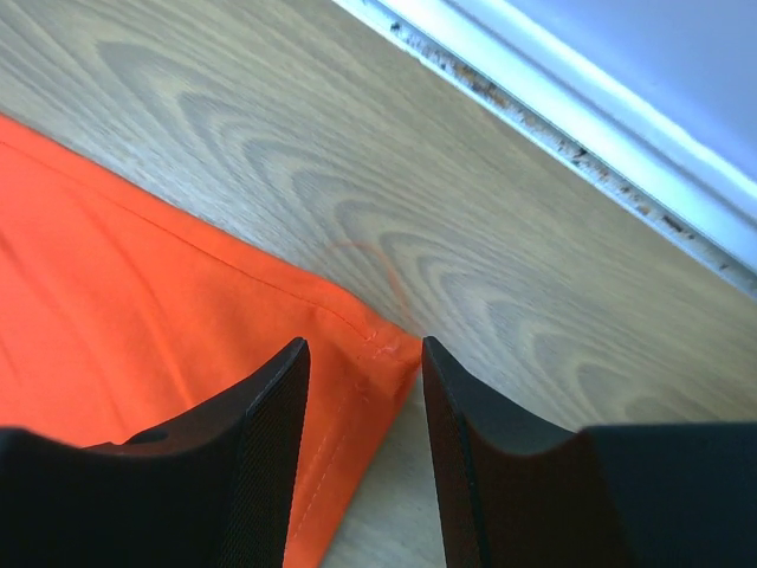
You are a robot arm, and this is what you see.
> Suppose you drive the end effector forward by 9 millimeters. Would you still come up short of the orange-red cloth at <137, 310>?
Yes
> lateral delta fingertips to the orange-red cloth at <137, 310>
83 millimeters left
